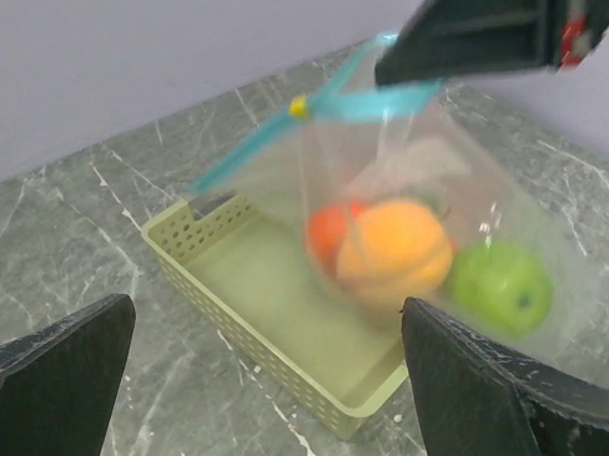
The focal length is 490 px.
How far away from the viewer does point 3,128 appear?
626 millimetres

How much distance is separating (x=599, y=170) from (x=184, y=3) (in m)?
0.629

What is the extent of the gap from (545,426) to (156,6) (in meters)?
0.711

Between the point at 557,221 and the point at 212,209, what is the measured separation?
433mm

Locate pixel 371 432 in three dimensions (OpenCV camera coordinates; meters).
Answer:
(0.061, 0.187, 0.438)

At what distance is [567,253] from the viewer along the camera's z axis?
59.0cm

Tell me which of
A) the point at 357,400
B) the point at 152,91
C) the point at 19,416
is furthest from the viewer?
the point at 152,91

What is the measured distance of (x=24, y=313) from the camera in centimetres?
51.7

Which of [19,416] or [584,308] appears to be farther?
[584,308]

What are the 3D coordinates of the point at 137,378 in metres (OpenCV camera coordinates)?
(-0.164, 0.148, 0.468)

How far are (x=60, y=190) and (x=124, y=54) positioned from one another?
0.206 meters

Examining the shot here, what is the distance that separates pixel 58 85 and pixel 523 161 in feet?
2.138

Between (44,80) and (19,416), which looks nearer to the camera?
(19,416)

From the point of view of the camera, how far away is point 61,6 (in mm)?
583

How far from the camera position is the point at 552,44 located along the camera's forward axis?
0.232 metres

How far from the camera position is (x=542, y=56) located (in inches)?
9.31

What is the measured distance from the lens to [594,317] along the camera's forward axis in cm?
53.2

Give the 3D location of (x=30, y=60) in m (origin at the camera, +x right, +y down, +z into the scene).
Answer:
(-0.340, -0.208, 0.597)

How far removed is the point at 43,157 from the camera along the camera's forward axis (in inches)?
27.03

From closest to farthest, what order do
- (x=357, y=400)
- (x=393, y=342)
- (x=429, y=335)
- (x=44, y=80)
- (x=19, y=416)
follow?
(x=19, y=416) → (x=429, y=335) → (x=357, y=400) → (x=393, y=342) → (x=44, y=80)

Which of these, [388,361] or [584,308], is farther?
[584,308]

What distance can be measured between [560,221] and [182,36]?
57.7 cm

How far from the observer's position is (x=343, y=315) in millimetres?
522
